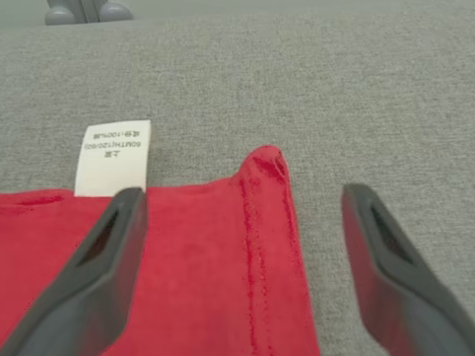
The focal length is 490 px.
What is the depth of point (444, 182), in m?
0.190
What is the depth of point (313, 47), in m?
0.271
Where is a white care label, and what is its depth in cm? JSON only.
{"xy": [113, 159], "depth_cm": 18.6}
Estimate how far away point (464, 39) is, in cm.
27.0
